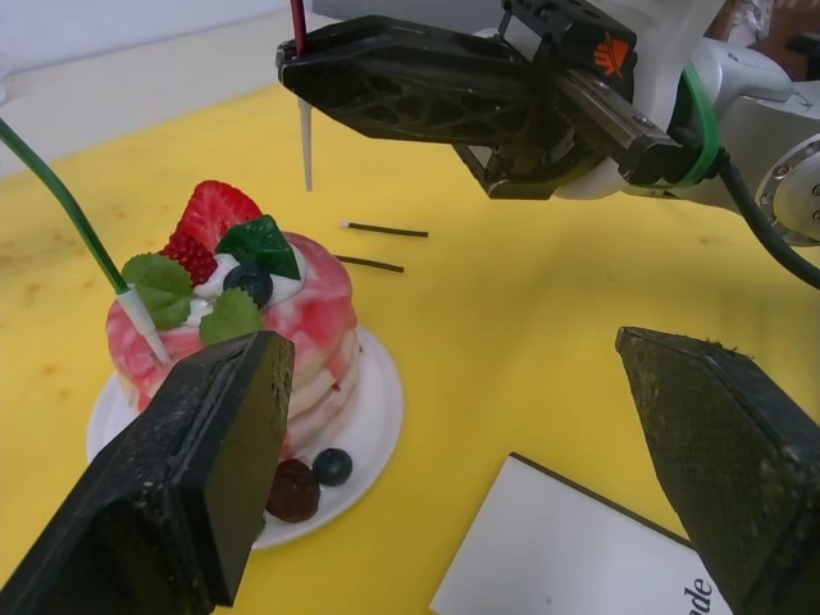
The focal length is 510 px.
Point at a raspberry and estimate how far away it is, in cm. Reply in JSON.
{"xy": [183, 249], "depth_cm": 17.4}
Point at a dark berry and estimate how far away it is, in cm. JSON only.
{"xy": [331, 464], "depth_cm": 17.6}
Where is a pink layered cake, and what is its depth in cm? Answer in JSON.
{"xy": [228, 276], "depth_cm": 17.5}
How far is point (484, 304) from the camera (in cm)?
28.0
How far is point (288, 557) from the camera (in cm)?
17.4
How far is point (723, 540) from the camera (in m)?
0.07
